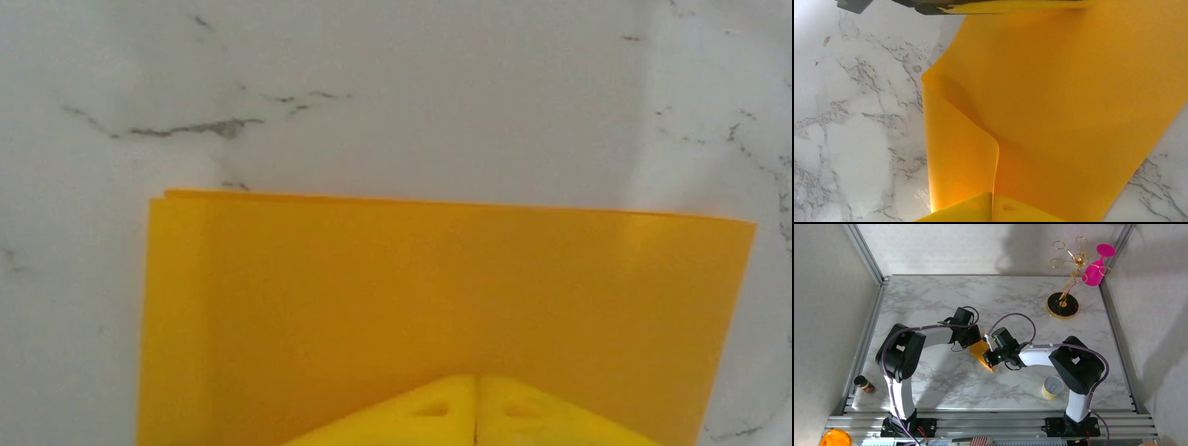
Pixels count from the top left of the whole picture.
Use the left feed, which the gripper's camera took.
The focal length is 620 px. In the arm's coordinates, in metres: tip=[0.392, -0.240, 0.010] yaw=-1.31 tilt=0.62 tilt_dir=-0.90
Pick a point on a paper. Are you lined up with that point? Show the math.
Paper: at (441, 316)
Spot straight below the gripper: (476, 410)
Error right in the image: about -0.007 m
Error up in the image: about 0.018 m
Image right, in the arm's axes = (cos(yaw), sin(yaw)) = (cos(-1.31), sin(-1.31)) = (0.258, -0.966)
Image up, in the arm's axes = (-sin(yaw), cos(yaw)) = (0.966, 0.258)
Move = error right * image right + error up * image up = -0.007 * (0.258, -0.966) + 0.018 * (0.966, 0.258) = (0.016, 0.011) m
New position = tip + move = (0.392, -0.240) + (0.016, 0.011) = (0.408, -0.229) m
Length of the move = sqrt(0.016^2 + 0.011^2) = 0.019 m
Lined up (within 0.02 m)? 0.019 < 0.02, so yes
